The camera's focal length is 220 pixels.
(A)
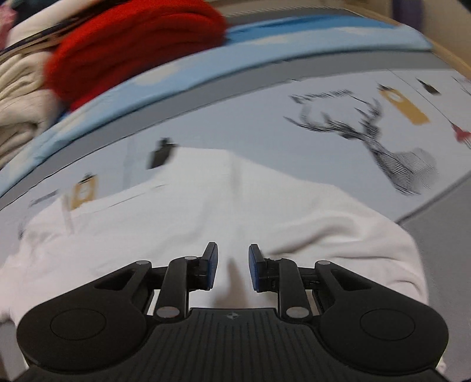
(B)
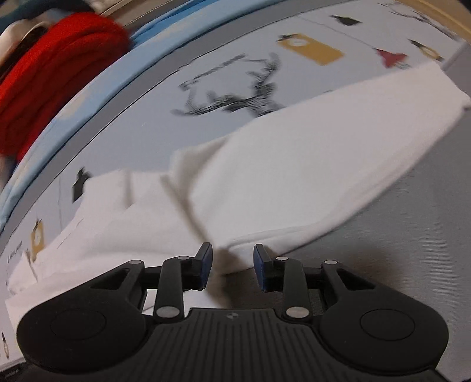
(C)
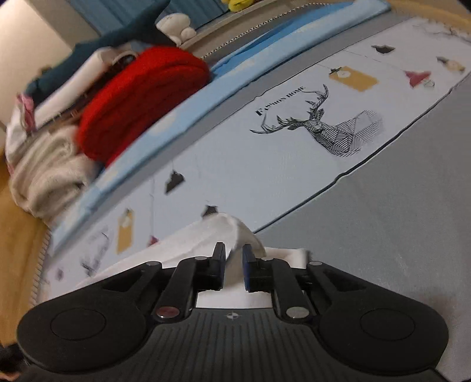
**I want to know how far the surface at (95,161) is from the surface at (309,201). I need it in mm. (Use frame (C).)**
886 millimetres or so.

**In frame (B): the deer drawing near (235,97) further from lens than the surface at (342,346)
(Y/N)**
Y

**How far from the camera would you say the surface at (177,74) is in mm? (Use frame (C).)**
About 643 millimetres from the camera.

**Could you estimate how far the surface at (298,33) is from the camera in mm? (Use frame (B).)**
Looks like 317 millimetres.

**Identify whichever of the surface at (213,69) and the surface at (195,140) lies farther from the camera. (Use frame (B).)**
It's the surface at (213,69).

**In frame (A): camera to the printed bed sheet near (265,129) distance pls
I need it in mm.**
Roughly 311 millimetres from the viewpoint.

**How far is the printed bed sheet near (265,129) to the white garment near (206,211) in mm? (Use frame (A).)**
It comes to 151 millimetres.

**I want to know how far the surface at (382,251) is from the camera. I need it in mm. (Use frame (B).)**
Around 155 millimetres.

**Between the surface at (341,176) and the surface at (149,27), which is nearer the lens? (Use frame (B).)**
The surface at (341,176) sits closer.

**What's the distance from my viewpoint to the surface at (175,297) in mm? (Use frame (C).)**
Roughly 65 millimetres from the viewpoint.

